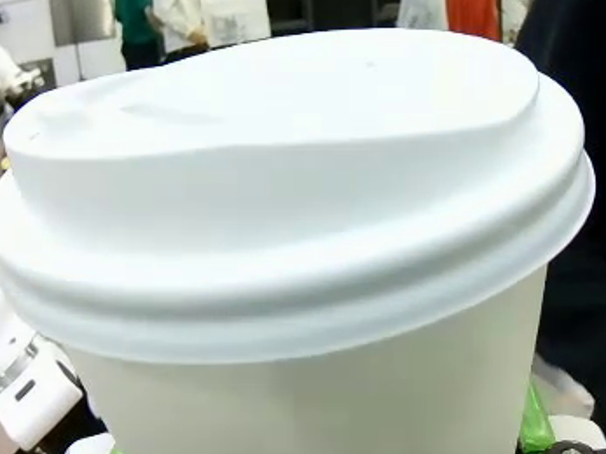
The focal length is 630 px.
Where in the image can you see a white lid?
(285, 178)

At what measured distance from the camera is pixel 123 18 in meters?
4.445

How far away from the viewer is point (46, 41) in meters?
5.696

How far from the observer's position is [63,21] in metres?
5.696

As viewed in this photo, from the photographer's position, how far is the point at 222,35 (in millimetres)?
4966

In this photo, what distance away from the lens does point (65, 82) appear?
5.825m

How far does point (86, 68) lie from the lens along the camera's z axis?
583.8cm
